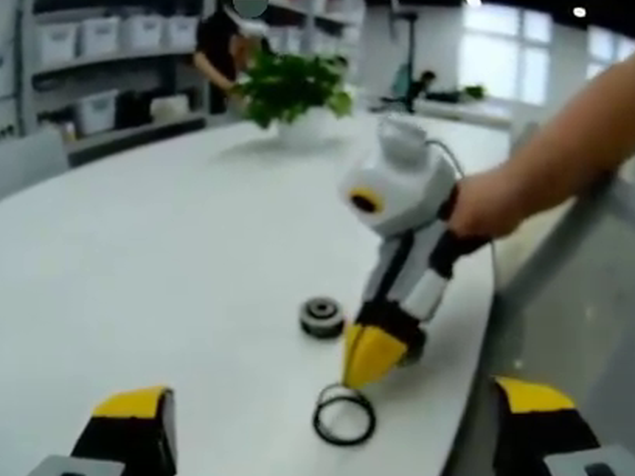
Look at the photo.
The depth of pixel x=336, y=92 is 0.9 m.
Pixel x=480, y=50 lies at roughly 3.9 m from the camera.
The distance from the camera to pixel x=572, y=36 comes out to 3.1 m.
Measured in 3D, the distance from pixel x=480, y=50 to pixel x=336, y=92 is 4.5 m.
Relative to the camera, pixel x=269, y=267 sits at a depth of 0.4 m.
The distance from the camera to pixel x=159, y=104 comes out to 2.2 m.
The distance from the camera to pixel x=177, y=20 is 1.9 m.
The image puts pixel x=381, y=275 at a depth of 0.3 m.
